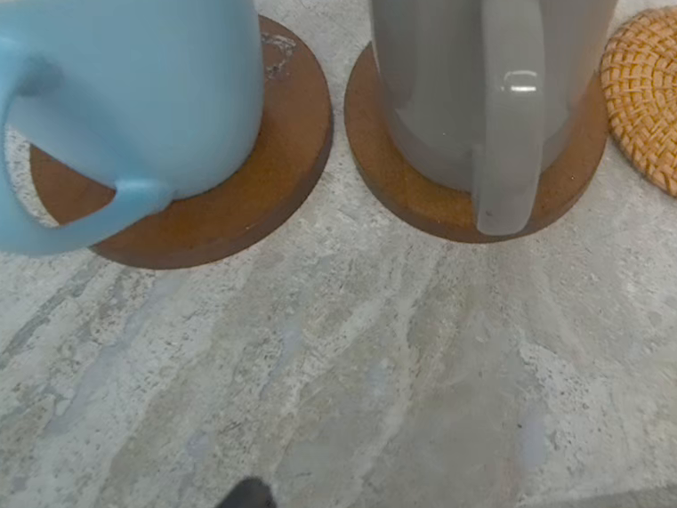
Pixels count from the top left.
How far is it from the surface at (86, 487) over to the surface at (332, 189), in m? About 0.115 metres.
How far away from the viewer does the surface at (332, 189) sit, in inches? About 9.5 inches.
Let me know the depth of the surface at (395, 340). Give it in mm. Somewhere near 215 millimetres.
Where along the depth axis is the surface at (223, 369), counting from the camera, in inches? It's about 8.7 inches away.
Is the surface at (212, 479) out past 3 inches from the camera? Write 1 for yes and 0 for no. 1
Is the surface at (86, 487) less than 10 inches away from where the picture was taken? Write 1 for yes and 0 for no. 1
